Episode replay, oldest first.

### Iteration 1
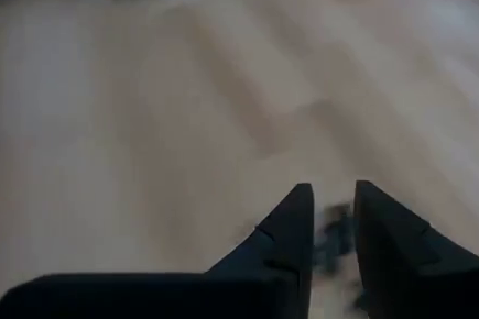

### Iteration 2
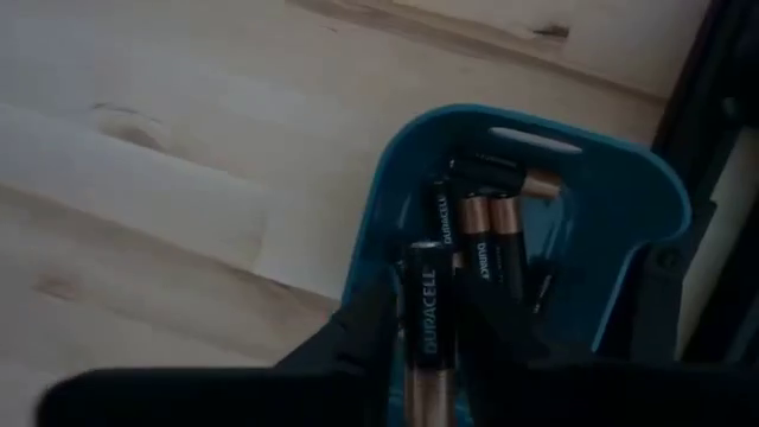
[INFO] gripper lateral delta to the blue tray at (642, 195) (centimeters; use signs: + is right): +8.0
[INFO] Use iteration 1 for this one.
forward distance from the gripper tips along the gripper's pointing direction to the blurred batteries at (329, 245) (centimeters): 9.2
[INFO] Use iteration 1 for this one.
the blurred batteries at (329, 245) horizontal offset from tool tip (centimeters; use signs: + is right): +1.3
